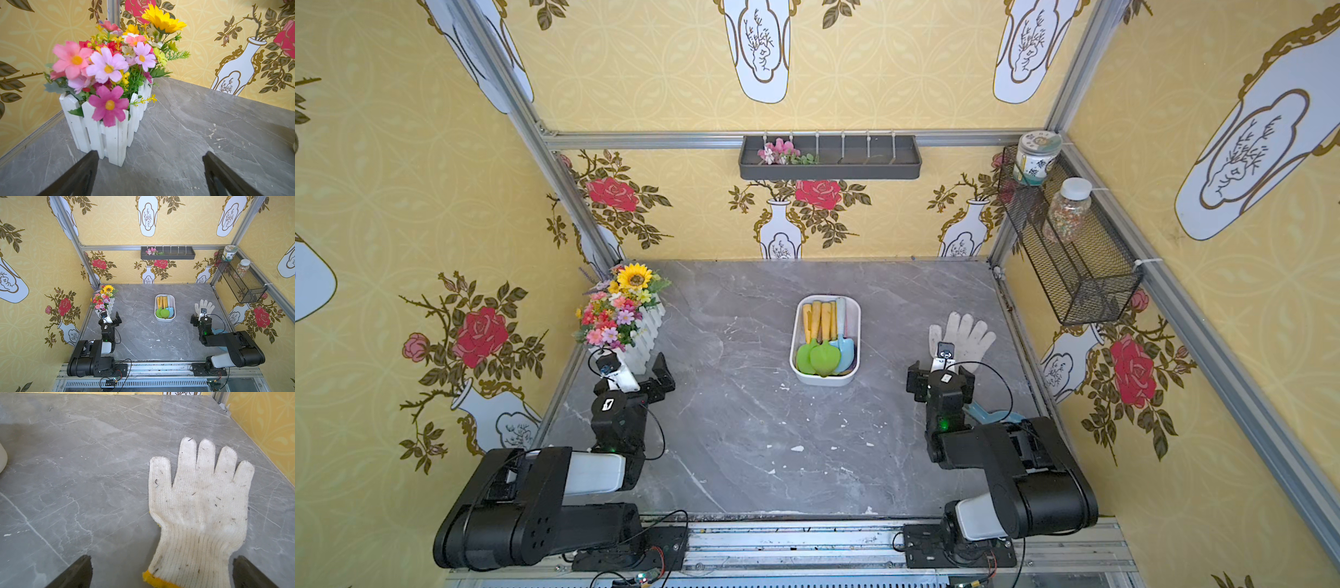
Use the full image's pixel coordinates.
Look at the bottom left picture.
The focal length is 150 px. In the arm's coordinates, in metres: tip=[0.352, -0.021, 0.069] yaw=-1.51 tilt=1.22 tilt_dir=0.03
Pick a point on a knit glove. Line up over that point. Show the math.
Knit glove: pixel (200, 506)
Spot straight below the gripper: (155, 580)
Gap right in the picture ~ 0.055 m
Gap up in the picture ~ 0.077 m
Picture right, in the arm's axes = (cos(yaw), sin(yaw)) = (cos(-1.51), sin(-1.51)) = (0.061, -0.998)
Picture up, in the arm's axes = (-sin(yaw), cos(yaw)) = (0.998, 0.061)
Move = gap right * picture right + gap up * picture up = 0.055 * (0.061, -0.998) + 0.077 * (0.998, 0.061) = (0.080, -0.050) m
Target = tip + move = (0.352, -0.021) + (0.080, -0.050) = (0.432, -0.071) m
Distance to move = sqrt(0.080**2 + (-0.050)**2) = 0.094 m
Lined up before moving (within 0.02 m)? 0.094 >= 0.02, so no
